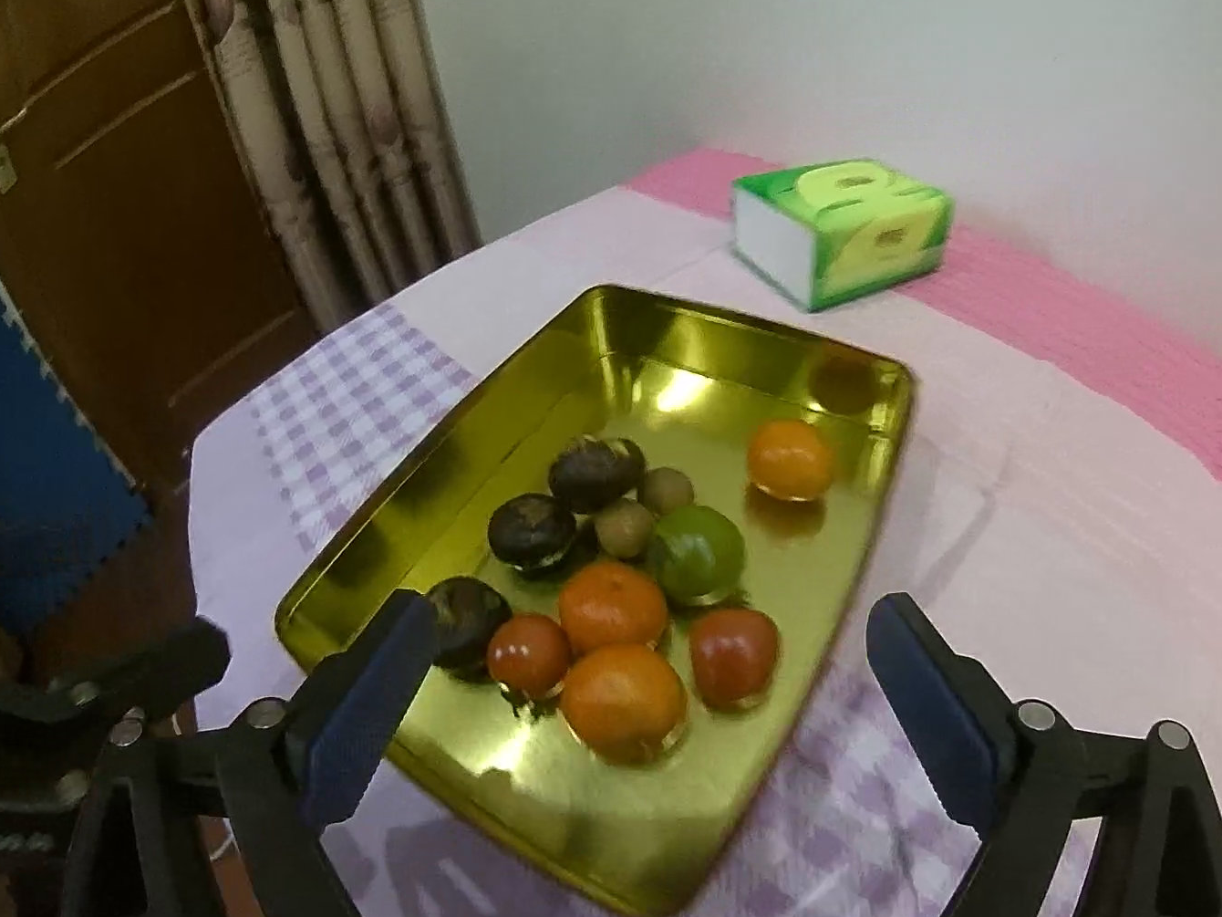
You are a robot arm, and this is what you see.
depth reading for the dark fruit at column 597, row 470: 0.223 m
